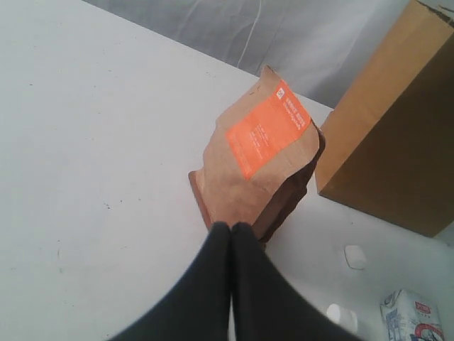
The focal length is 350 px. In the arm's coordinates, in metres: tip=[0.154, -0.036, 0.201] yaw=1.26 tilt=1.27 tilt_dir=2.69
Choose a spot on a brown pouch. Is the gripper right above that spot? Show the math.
Brown pouch: pixel (259, 155)
Spot straight below the gripper: below the image
Offset right in the image ≈ 0.076 m
Offset up in the image ≈ 0.187 m
Image right, in the arm's axes = (cos(yaw), sin(yaw)) = (cos(1.26), sin(1.26)) = (0.306, 0.952)
Image up, in the arm's axes = (-sin(yaw), cos(yaw)) = (-0.952, 0.306)
Move = offset right × image right + offset up × image up = 0.076 × (0.306, 0.952) + 0.187 × (-0.952, 0.306) = (-0.155, 0.130) m
New position = tip + move = (0.154, -0.036) + (-0.155, 0.130) = (-0.001, 0.094) m
Distance to move = √((-0.155)² + 0.130²) = 0.202 m
Lined up (within 0.02 m)? 0.202 ≥ 0.02, so no
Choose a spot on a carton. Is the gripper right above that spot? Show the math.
Carton: pixel (415, 323)
Spot straight below the gripper: below the image
Offset right in the image ≈ 0.294 m
Offset up in the image ≈ 0.101 m
Image right, in the arm's axes = (cos(yaw), sin(yaw)) = (cos(1.26), sin(1.26)) = (0.306, 0.952)
Image up, in the arm's axes = (-sin(yaw), cos(yaw)) = (-0.952, 0.306)
Move = offset right × image right + offset up × image up = 0.294 × (0.306, 0.952) + 0.101 × (-0.952, 0.306) = (-0.006, 0.311) m
New position = tip + move = (0.154, -0.036) + (-0.006, 0.311) = (0.148, 0.275) m
Distance to move = √((-0.006)² + 0.311²) = 0.311 m
Lined up (within 0.02 m)? 0.311 ≥ 0.02, so no
